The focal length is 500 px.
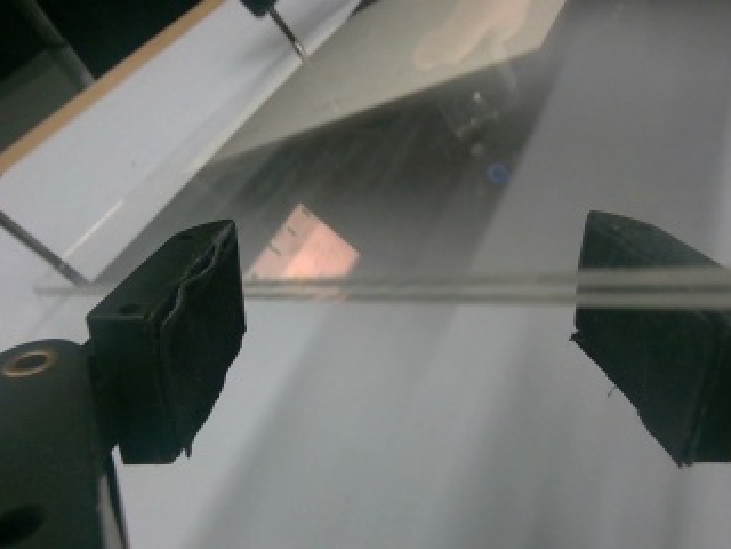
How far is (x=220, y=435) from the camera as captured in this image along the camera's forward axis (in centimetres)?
16.9

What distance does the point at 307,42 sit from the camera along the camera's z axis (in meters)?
0.371

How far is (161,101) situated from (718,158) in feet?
1.161

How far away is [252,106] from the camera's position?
324 mm

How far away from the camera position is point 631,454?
128 millimetres

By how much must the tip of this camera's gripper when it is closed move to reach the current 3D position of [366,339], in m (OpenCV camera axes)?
(-0.008, 0.028, 0.069)

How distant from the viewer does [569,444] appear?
0.440 feet

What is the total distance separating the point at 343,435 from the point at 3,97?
1844mm

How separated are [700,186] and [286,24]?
0.309 m

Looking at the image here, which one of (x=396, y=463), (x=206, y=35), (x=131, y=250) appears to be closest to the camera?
(x=396, y=463)

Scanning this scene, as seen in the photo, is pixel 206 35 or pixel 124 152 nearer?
pixel 124 152

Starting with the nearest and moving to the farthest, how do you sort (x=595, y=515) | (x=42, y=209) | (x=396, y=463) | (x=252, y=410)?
(x=595, y=515), (x=396, y=463), (x=252, y=410), (x=42, y=209)

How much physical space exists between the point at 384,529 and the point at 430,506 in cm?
1.4

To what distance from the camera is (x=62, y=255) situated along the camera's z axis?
26.9 cm

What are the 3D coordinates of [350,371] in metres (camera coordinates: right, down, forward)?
(-0.005, 0.033, 0.170)

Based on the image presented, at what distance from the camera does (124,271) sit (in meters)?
0.243

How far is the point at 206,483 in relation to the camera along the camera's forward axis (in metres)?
0.158

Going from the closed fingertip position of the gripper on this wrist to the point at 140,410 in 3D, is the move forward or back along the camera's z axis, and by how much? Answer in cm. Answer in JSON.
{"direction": "back", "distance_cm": 3.2}

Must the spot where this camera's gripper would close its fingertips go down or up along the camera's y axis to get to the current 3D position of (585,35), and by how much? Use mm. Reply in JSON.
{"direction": "up", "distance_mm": 128}

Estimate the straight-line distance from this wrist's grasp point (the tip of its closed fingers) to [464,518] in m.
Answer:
0.075

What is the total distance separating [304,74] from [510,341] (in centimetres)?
25.0

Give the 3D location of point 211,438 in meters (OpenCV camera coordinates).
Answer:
(-0.052, 0.055, 0.169)

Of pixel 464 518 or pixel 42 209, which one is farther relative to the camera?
pixel 42 209

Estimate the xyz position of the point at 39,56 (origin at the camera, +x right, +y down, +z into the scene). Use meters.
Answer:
(-1.039, -0.697, 1.607)

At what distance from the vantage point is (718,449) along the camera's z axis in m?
0.072

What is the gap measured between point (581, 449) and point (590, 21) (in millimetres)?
252

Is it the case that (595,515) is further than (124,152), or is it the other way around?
(124,152)
